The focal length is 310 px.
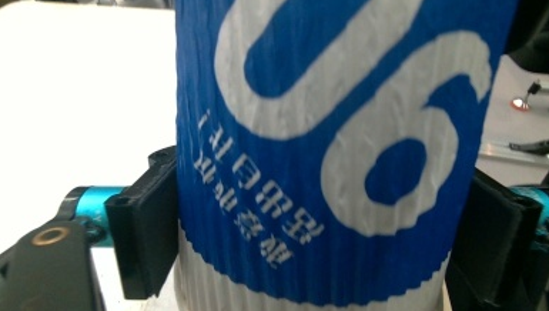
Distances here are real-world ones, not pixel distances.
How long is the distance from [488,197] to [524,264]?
0.016 metres

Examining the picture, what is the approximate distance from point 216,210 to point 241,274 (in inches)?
0.57

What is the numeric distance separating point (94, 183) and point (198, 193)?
0.211 metres

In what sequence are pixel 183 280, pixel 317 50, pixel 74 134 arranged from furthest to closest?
pixel 74 134 → pixel 183 280 → pixel 317 50

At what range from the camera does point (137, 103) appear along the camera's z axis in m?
0.305

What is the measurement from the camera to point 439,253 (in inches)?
2.51

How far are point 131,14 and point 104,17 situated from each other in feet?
0.123

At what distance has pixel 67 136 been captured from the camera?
10.77 inches

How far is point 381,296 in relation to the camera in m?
0.062

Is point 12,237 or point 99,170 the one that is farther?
point 99,170

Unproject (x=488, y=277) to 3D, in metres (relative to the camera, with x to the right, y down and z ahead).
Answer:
(0.050, 0.028, 0.070)

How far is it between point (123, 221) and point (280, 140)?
3.9cm

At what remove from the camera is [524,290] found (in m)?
0.069

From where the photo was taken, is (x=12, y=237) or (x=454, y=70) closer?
(x=454, y=70)

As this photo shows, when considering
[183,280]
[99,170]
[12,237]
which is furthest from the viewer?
[99,170]

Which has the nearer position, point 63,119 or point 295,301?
point 295,301

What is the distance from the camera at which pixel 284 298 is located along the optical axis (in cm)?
6.2

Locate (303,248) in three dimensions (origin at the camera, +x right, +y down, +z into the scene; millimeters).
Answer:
(5, 18, 58)

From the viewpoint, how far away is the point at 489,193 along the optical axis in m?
0.071

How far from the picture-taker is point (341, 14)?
4.6cm

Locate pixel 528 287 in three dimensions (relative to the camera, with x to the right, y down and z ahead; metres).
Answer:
(0.057, 0.030, 0.068)

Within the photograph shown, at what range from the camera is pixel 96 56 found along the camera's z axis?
36.8 centimetres
